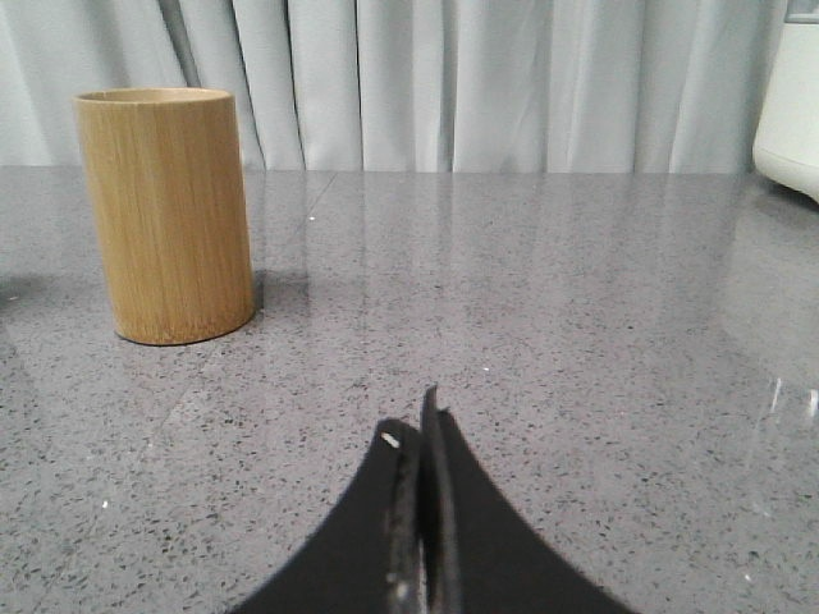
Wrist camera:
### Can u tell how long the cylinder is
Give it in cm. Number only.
15.0

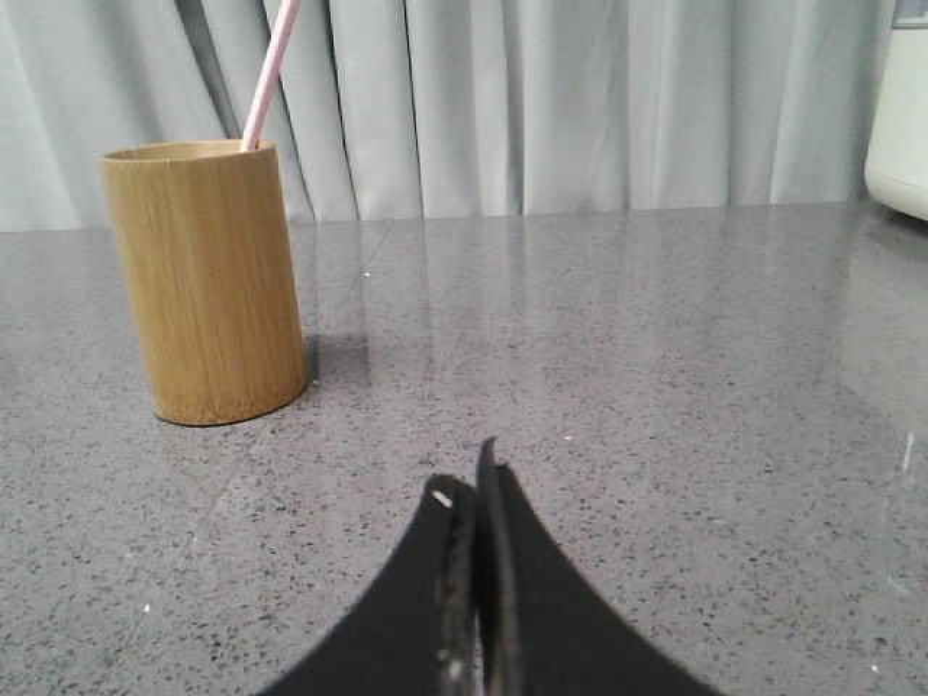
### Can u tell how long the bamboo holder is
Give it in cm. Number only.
15.0

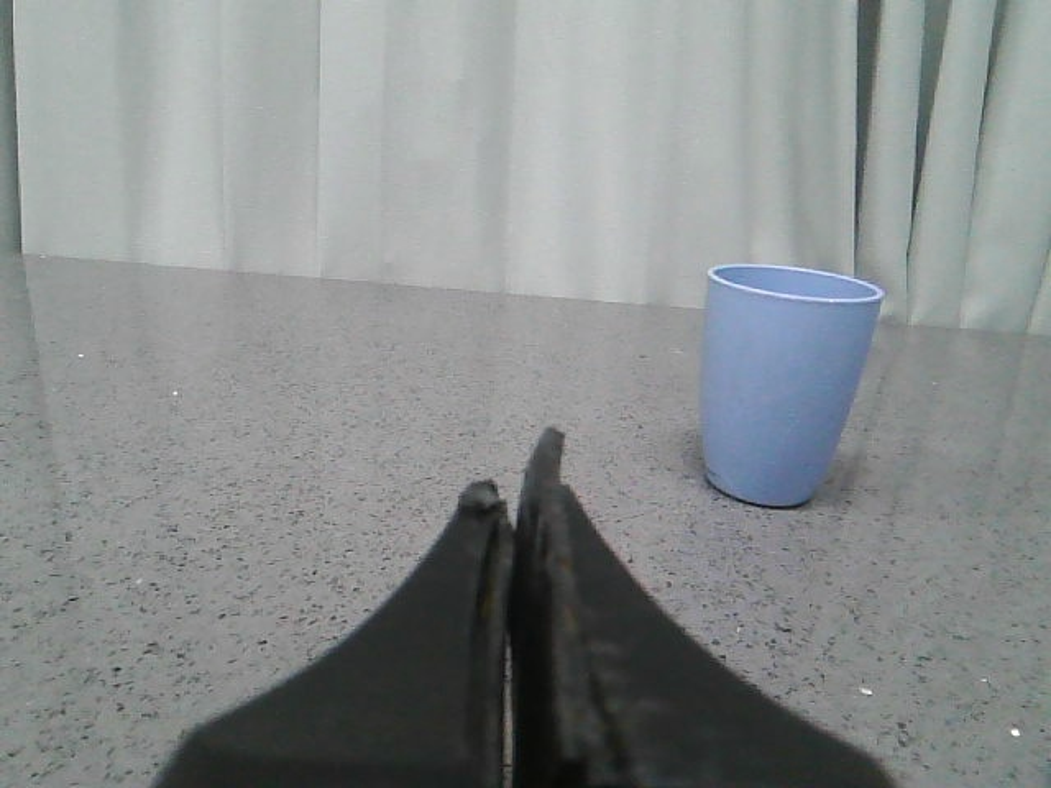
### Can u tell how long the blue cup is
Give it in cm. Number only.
12.0

